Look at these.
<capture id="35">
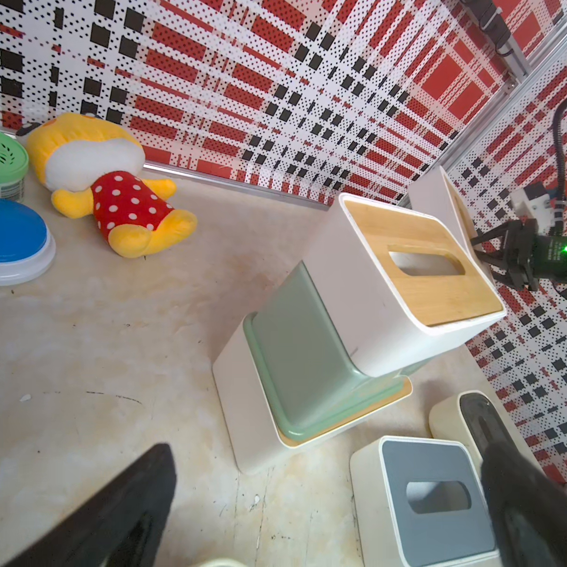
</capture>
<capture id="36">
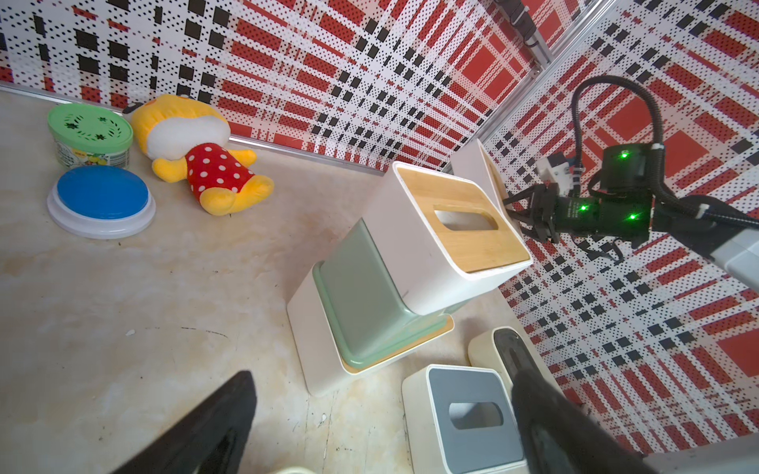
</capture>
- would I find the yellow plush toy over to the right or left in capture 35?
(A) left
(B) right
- A
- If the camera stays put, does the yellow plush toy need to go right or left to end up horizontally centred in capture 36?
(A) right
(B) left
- A
